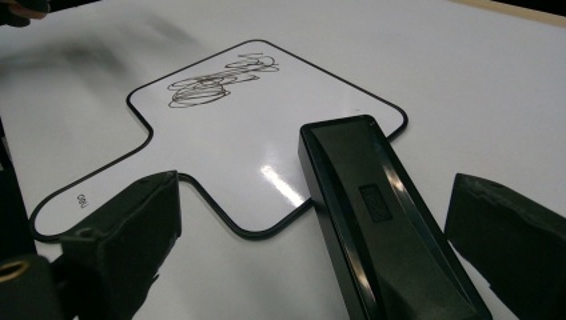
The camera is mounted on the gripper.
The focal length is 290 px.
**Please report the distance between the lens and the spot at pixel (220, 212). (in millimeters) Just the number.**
176

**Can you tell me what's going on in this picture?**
A black eraser sits between two dark gripper fingers, over a black-edged white board with a dark scribble on it.

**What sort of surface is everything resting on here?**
Everything rests on a plain, pale tabletop.

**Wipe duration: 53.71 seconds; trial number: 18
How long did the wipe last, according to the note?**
53.71 seconds

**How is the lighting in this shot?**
It is rather dim, with bright reflections on the shiny surfaces.

